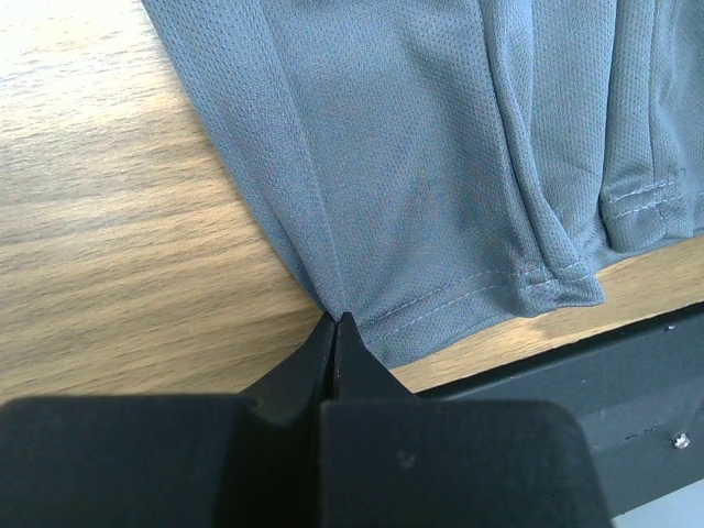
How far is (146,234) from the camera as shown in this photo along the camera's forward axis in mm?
124

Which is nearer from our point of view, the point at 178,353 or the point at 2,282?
the point at 2,282

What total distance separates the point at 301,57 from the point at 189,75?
0.099 feet

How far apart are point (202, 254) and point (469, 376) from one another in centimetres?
12.0

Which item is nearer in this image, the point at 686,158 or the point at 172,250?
the point at 172,250

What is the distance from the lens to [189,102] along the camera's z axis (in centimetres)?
11.6

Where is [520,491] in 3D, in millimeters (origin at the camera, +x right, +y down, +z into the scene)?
(11, 15, 29)

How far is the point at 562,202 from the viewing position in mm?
153

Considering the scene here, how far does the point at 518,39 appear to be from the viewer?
126mm

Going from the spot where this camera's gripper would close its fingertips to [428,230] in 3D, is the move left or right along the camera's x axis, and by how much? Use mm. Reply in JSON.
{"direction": "right", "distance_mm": 32}

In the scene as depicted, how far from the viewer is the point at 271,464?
0.161ft

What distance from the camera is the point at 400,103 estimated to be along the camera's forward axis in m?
0.130

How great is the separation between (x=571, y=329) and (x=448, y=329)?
0.224ft

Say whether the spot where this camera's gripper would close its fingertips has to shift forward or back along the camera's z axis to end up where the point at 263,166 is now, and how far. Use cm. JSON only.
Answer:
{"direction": "back", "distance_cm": 2.7}

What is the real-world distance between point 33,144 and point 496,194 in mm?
133

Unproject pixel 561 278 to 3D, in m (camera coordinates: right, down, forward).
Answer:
(0.075, 0.003, 0.155)

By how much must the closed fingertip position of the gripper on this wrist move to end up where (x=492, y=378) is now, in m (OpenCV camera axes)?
(0.066, 0.029, 0.037)

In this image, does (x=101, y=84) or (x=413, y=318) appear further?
(x=413, y=318)

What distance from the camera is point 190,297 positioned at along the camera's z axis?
0.442 ft

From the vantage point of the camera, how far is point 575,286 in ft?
0.519

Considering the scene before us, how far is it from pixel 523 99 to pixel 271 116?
79mm

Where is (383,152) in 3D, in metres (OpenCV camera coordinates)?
(0.009, -0.036, 0.134)

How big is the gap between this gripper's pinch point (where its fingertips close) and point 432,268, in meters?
0.040

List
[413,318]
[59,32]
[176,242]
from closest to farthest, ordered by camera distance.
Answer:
[59,32], [176,242], [413,318]

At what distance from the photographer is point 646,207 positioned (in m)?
0.161

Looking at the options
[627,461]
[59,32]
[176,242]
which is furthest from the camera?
[627,461]
